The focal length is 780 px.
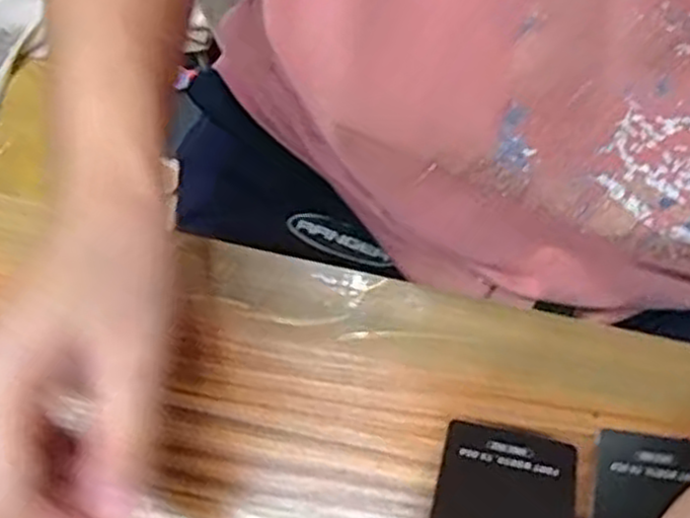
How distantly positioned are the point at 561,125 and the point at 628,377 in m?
0.14

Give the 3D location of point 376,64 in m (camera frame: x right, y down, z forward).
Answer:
(0.010, -0.059, 0.241)

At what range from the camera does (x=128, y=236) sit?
0.854 feet

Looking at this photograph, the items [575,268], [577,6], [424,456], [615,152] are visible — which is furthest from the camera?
[575,268]

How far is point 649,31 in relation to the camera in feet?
0.70

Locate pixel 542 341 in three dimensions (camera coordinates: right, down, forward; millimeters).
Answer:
(88, 37, 341)

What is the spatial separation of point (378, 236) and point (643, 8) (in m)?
0.25

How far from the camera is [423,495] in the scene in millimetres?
320

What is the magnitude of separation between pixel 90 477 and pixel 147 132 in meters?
0.12

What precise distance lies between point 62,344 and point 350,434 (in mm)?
136

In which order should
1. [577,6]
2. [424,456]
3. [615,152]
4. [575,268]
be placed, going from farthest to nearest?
[575,268] → [424,456] → [615,152] → [577,6]

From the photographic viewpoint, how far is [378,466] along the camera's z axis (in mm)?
326

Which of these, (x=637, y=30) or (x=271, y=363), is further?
(x=271, y=363)

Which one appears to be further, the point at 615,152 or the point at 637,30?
the point at 615,152

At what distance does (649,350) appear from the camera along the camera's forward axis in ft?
1.10

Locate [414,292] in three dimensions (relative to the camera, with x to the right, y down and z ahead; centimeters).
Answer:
(3.2, 1.5, 34.8)

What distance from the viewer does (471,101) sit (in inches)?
9.45

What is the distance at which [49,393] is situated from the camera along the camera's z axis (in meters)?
0.23

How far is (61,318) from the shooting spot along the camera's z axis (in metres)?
0.24

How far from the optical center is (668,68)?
0.741ft

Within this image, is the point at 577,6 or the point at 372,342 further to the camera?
the point at 372,342

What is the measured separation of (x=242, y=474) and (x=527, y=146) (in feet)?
0.59

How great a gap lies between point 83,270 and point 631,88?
0.18 m
